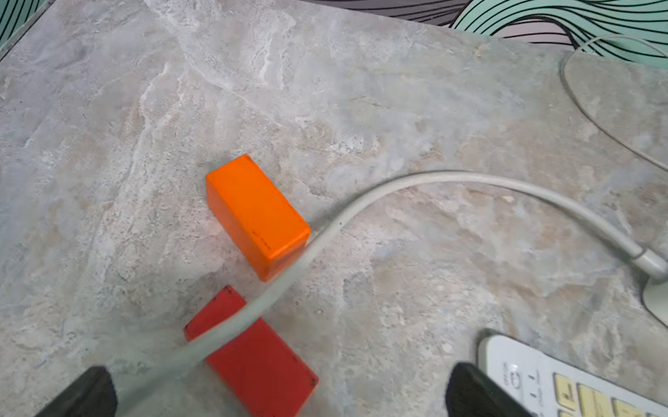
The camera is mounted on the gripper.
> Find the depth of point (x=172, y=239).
about 18.4 cm
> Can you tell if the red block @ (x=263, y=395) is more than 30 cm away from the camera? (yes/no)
no
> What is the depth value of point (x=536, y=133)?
about 31.6 cm
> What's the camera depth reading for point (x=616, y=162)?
about 31.7 cm
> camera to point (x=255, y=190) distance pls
about 18.2 cm
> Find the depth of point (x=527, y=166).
about 29.0 cm
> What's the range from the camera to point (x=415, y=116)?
about 29.2 cm
